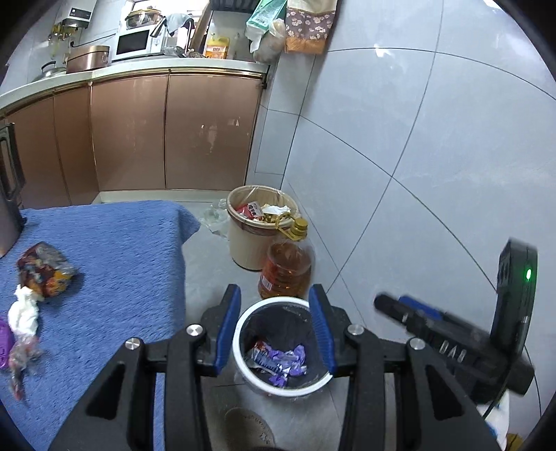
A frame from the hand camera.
Q1. Who's farther from the camera here, the full beige bin at pixel (261, 226) or the blue cloth at pixel (115, 260)?
A1. The full beige bin

Q2. Determine whether the oil bottle at pixel (285, 271) is located at a distance greater than 100 cm from the camera. True or false?
A2. False

Q3. please estimate depth for the tiled wall at pixel (417, 156)
A3. 31.3 cm

Q4. In three-dimensional space, how far apart are the blue cloth at pixel (115, 260) and the tiled wall at pixel (417, 156)?
A4. 54.0 cm

